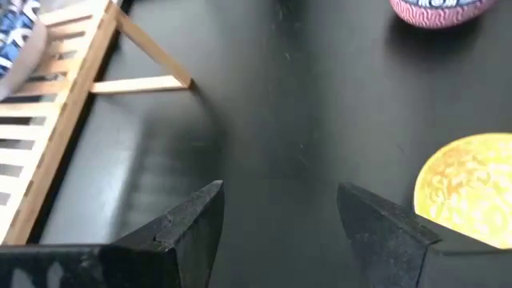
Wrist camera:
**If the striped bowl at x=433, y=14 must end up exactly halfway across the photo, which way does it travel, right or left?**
Left.

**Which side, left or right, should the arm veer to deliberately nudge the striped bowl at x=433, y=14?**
Right.

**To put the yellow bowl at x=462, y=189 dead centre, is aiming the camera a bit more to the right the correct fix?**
Yes.

